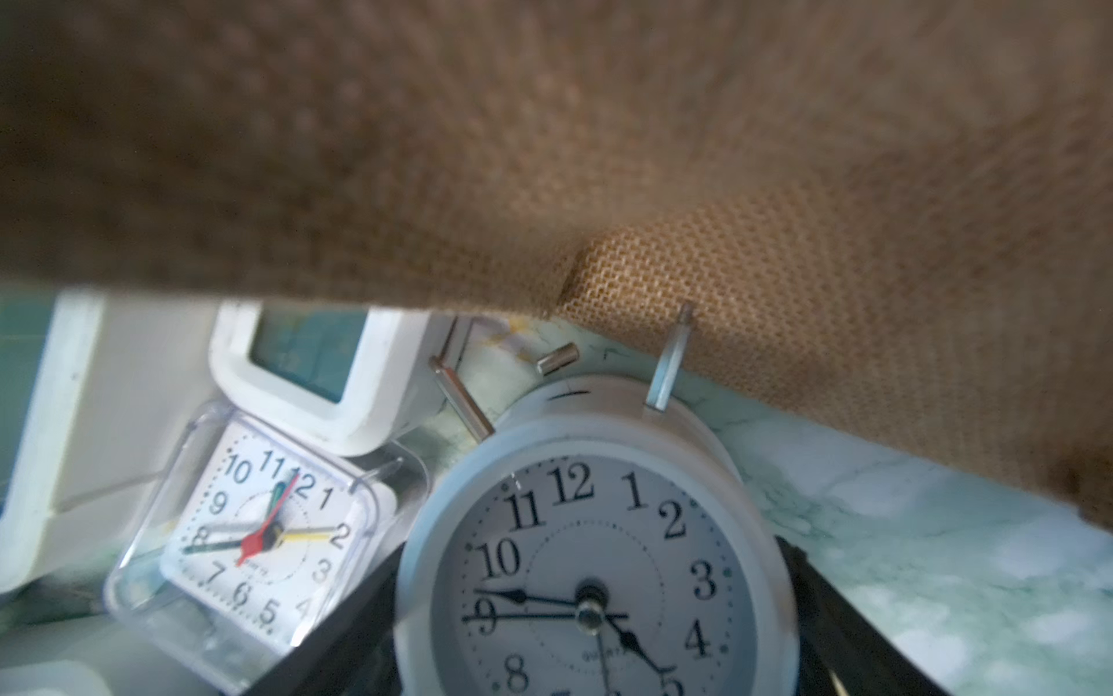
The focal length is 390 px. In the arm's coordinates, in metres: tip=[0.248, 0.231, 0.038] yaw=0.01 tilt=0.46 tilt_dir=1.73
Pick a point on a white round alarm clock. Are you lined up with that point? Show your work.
White round alarm clock: at (578, 601)
Where the gripper would land: (577, 563)
Offset right in the image ≈ 0.001 m
Offset up in the image ≈ 0.002 m
Image right, in the arm's axes = (cos(yaw), sin(yaw)) = (cos(0.01), sin(0.01)) = (1.000, 0.010)
Image up, in the arm's axes = (-sin(yaw), cos(yaw)) = (-0.010, 1.000)
Move = offset right × image right + offset up × image up = 0.001 × (1.000, 0.010) + 0.002 × (-0.010, 1.000) = (0.001, 0.002) m
Target = tip + move = (0.248, 0.231) + (0.001, 0.002) = (0.249, 0.233) m
Distance to move = √(0.001² + 0.002²) = 0.002 m
Lined up (within 0.02 m)? 0.002 < 0.02, so yes
